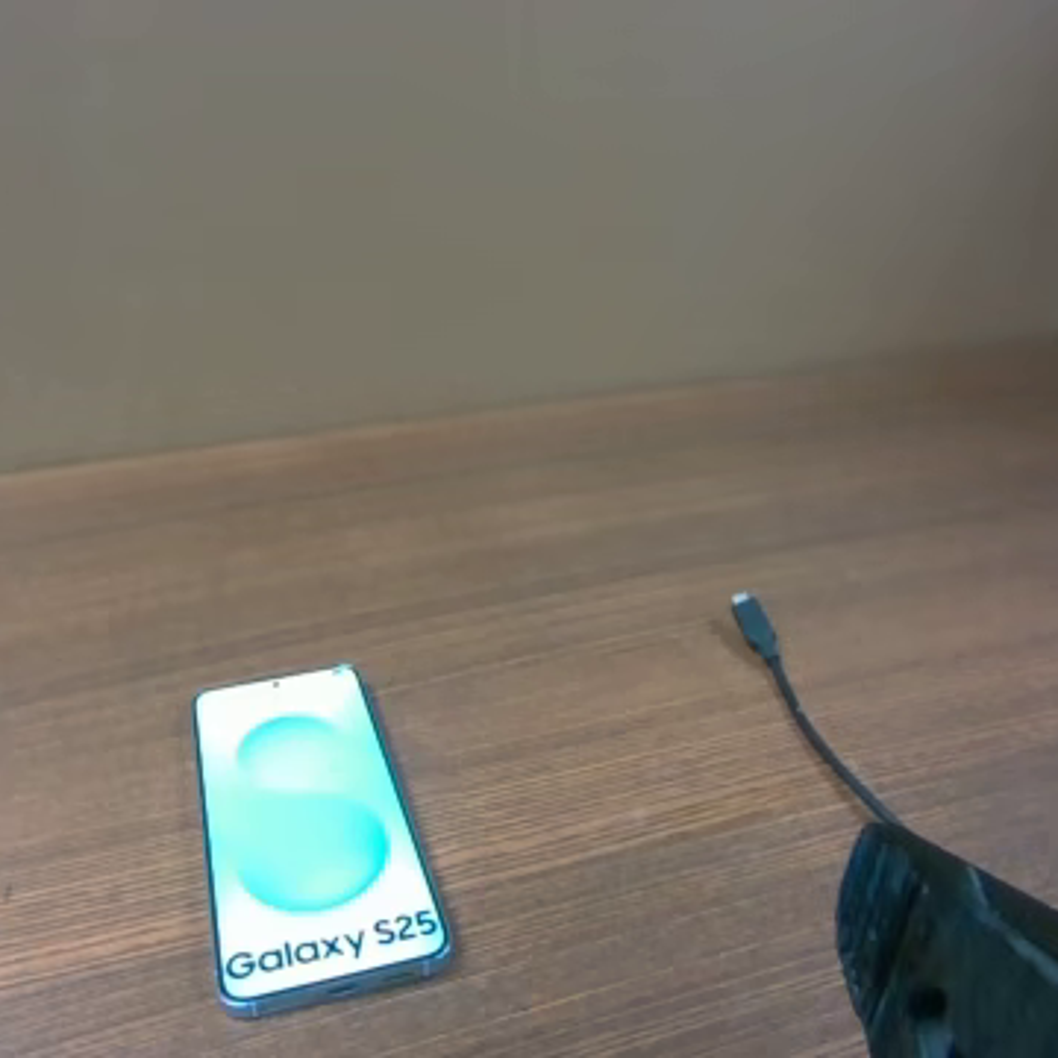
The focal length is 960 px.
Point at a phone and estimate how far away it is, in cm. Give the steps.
Pixel: (321, 894)
Opposite edges: (207, 859), (408, 813)
Apparent span = √((408 − 207)² + (859 − 813)²) = 206 px
Actual span ≈ 6.9 cm
Depth = focal length × actual span ÷ apparent span = 960 × 6.9 ÷ 206 = 32.2 cm
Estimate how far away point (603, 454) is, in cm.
59.8
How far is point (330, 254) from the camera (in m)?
0.588
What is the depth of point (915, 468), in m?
0.570
